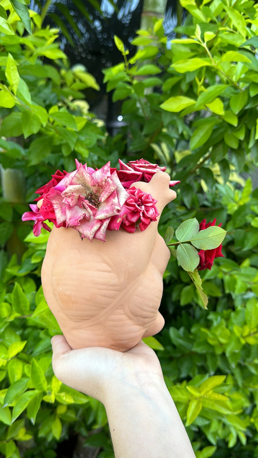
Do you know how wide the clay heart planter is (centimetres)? 13.1 cm.
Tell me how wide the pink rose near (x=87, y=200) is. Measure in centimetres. 6.6 cm.
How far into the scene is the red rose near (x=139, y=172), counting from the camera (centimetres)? 42.4 cm.
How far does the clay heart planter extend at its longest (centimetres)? 18.6 cm.
